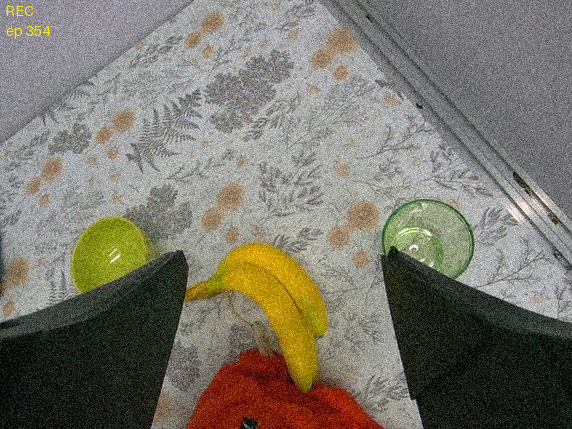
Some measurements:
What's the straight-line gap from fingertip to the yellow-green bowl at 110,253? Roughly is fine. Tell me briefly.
About 0.41 metres straight-line.

